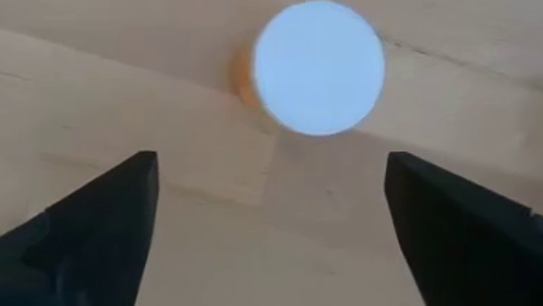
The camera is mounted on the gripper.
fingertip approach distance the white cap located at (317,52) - 5.1 cm.
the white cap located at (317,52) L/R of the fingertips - Right.
